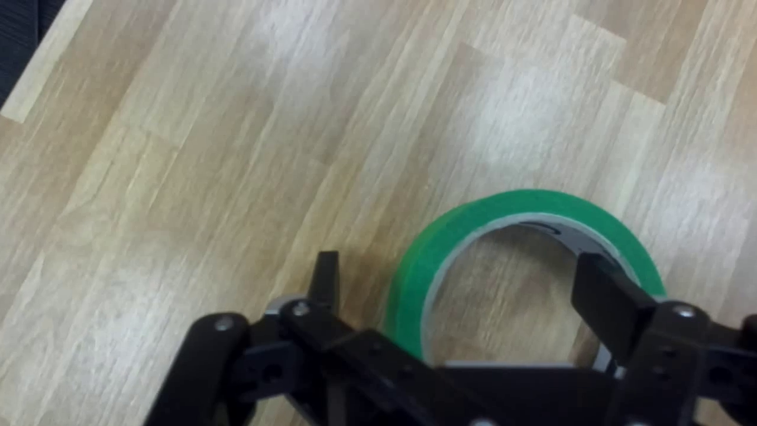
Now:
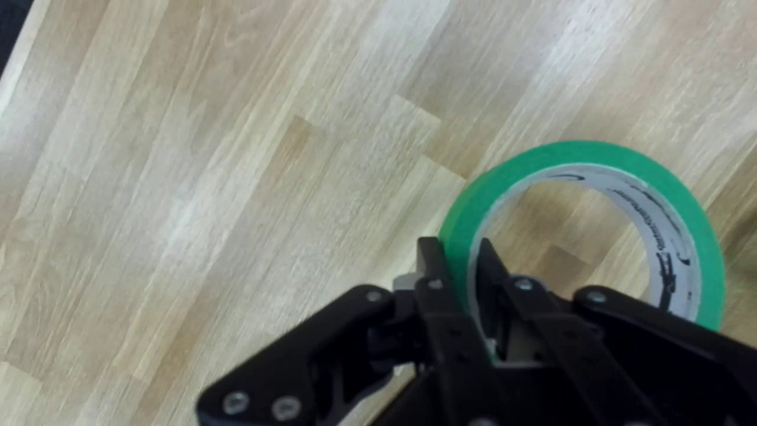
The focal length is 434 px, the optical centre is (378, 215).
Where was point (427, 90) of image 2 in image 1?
[606, 9]
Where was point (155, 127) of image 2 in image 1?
[282, 68]
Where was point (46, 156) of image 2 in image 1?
[121, 116]
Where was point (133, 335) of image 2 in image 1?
hidden
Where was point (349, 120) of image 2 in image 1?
[525, 45]
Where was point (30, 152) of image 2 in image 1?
[97, 112]
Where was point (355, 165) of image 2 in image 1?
[538, 98]
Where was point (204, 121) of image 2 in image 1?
[348, 56]
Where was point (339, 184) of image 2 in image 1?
[522, 123]
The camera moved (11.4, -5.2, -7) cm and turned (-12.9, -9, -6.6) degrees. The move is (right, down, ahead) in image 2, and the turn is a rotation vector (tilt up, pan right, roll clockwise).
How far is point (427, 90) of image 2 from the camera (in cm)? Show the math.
In image 1: (606, 9)
Lens distortion: small
With the camera's turn undone = (606, 9) rotated by (12.9, 9, 6.6) degrees = (784, -121)
Parallax in x = 784 - 427 = 357 px
Pixels from centre = 784 - 378 = 406 px
Depth = (focal length * move right - pixels from centre * move ahead) / parallax = (434 * 11.4 - 406 * (-7)) / 357 = (4947.6 - (-2842)) / 357 = 7789.6 / 357 = 21.8 cm
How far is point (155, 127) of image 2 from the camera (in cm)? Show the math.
In image 1: (282, 68)
Lens distortion: small
With the camera's turn undone = (282, 68) rotated by (12.9, 9, 6.6) degrees = (370, -55)
Parallax in x = 370 - 155 = 215 px
Pixels from centre = 370 - 378 = -8 px
Depth = (focal length * move right - pixels from centre * move ahead) / parallax = (434 * 11.4 - (-8) * (-7)) / 215 = (4947.6 - 56) / 215 = 4891.6 / 215 = 22.8 cm
